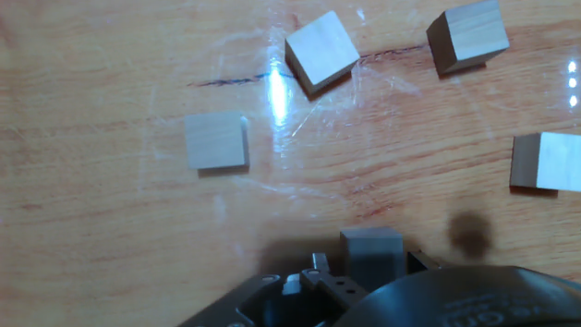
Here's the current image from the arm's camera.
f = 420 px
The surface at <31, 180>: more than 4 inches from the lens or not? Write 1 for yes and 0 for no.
1

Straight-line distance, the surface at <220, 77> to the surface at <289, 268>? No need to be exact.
5 inches.

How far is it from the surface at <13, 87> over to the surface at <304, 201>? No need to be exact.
7 inches.

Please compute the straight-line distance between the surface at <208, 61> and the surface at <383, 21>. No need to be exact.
4 inches.

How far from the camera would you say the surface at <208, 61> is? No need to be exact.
10 inches.

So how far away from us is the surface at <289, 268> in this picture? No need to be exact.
10 inches.

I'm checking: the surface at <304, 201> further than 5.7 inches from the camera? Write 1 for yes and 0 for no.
1

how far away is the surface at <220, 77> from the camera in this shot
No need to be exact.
10 inches.

